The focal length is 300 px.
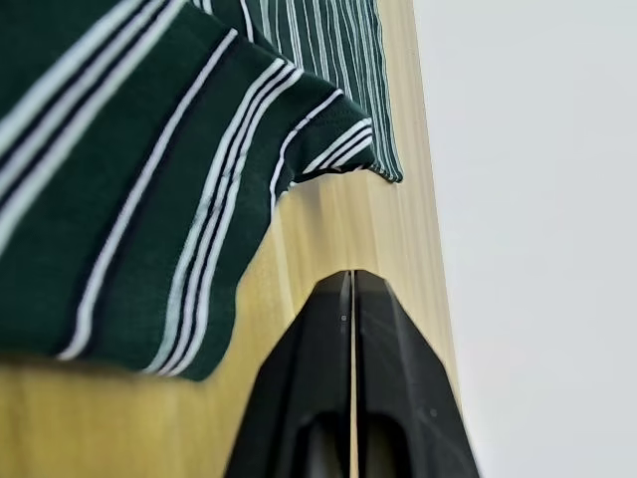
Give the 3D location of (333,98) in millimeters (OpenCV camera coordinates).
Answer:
(5, -78, 152)

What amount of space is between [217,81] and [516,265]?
0.65 metres

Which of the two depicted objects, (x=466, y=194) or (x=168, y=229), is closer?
(x=168, y=229)

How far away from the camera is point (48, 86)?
0.08 m

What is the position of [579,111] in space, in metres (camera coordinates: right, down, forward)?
(0.452, -0.252, 0.529)

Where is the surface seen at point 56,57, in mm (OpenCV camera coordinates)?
(-72, -53, 79)

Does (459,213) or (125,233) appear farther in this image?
(459,213)

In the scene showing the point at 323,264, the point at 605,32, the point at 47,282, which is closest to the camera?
the point at 47,282

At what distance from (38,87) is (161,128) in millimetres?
32

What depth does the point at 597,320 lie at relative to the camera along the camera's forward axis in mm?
551

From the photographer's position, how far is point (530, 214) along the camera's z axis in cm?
57.9

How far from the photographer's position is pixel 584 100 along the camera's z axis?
20.62 inches

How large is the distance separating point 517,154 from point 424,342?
0.65 m

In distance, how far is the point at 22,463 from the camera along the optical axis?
7.6 centimetres

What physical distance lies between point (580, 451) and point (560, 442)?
3.7cm

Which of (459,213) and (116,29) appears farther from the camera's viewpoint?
(459,213)

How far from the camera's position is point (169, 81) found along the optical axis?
0.10 metres

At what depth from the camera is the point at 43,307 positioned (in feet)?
0.26

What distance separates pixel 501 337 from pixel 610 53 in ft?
1.78

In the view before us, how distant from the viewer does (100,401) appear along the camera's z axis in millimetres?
91

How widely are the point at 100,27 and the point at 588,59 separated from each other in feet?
2.40

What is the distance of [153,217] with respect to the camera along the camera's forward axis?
10.0 centimetres

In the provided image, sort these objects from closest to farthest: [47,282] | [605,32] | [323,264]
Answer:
[47,282], [323,264], [605,32]
